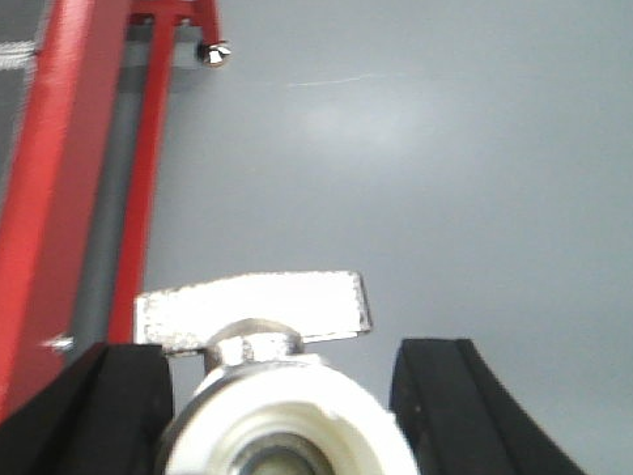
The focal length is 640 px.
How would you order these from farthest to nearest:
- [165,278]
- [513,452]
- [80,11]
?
[165,278] → [80,11] → [513,452]

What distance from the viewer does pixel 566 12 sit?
1526 mm

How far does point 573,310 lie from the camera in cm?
126.7

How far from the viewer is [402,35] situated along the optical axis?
1.487 meters

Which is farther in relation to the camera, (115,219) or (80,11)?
(115,219)

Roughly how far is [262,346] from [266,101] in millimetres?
1295

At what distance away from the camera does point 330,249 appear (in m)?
1.263

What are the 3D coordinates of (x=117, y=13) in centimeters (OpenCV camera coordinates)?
(-18.4, -20.6, 57.6)

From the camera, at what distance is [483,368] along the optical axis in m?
0.119

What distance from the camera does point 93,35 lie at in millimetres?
508

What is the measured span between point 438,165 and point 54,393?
51.35 inches

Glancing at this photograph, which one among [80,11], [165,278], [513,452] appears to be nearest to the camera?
[513,452]

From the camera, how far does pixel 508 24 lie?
151.0 cm

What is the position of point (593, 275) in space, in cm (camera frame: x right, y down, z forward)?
(52.7, 7.1, 129.2)

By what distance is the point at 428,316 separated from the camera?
124.7cm

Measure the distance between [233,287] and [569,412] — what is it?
1.162 metres

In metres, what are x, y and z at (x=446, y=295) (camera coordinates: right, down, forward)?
(0.247, 0.109, 1.263)

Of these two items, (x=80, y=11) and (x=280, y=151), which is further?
(x=280, y=151)

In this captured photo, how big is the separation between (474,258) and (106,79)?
0.911 metres

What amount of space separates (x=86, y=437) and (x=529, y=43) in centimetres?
155.5

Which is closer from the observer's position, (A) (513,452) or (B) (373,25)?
(A) (513,452)

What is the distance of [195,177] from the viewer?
4.388ft

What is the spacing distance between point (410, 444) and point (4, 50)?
19.72 inches
